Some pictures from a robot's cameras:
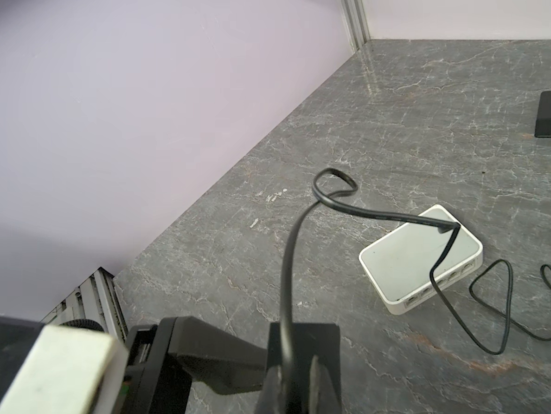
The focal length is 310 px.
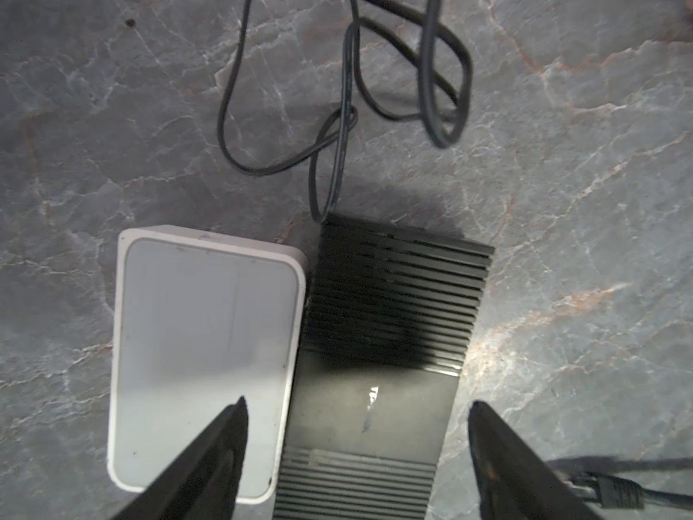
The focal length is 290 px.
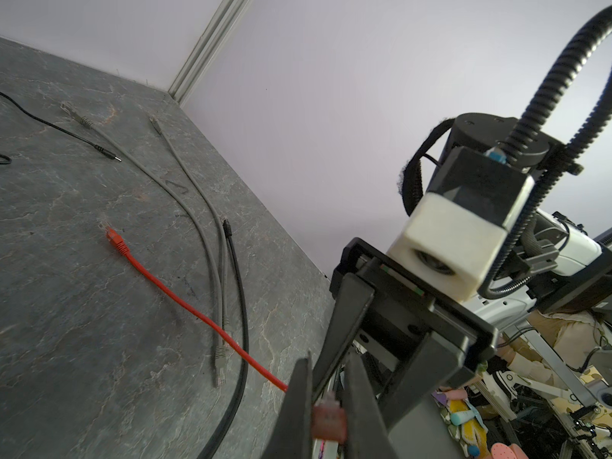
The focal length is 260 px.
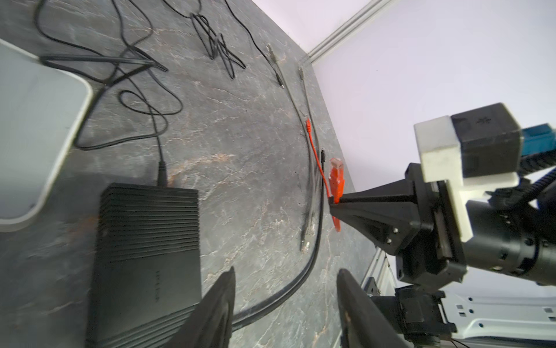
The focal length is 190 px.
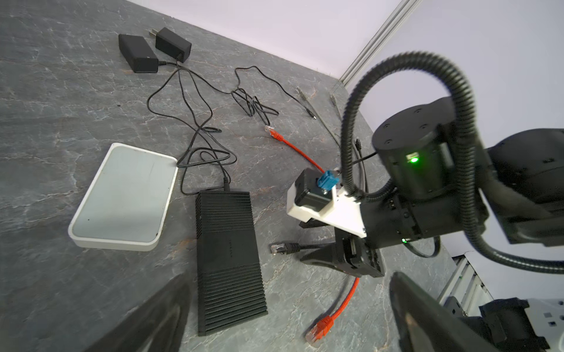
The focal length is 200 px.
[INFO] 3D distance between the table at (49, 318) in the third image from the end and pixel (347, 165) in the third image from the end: 609mm
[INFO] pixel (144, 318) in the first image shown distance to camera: 465mm
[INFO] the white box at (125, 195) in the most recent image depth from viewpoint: 205mm
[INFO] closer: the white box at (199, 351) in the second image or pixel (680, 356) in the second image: the white box at (199, 351) in the second image
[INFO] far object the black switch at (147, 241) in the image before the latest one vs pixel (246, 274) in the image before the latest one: pixel (246, 274) in the image before the latest one
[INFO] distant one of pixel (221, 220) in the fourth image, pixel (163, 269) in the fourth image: pixel (221, 220) in the fourth image
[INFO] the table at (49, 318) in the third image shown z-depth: 243mm
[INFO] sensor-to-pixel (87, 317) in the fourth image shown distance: 128mm
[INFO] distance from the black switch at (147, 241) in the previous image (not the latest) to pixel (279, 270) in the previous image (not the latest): 181mm
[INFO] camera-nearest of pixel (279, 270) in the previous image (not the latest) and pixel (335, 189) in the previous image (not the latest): pixel (335, 189) in the previous image (not the latest)
